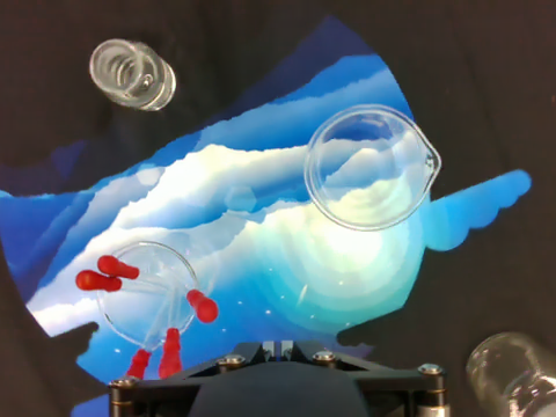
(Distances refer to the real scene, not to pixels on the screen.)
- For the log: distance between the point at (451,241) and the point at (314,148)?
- Straight line: 134 mm.
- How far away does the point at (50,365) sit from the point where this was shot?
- About 464 mm from the camera.
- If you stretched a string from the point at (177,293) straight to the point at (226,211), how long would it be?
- About 83 mm apart.
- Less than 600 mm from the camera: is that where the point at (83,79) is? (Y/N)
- Y
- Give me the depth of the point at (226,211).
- Roughly 437 mm from the viewpoint.
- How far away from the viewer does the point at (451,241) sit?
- Roughly 425 mm from the viewpoint.
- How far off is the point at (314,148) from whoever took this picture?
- Roughly 427 mm.
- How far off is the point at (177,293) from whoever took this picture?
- Approximately 449 mm.
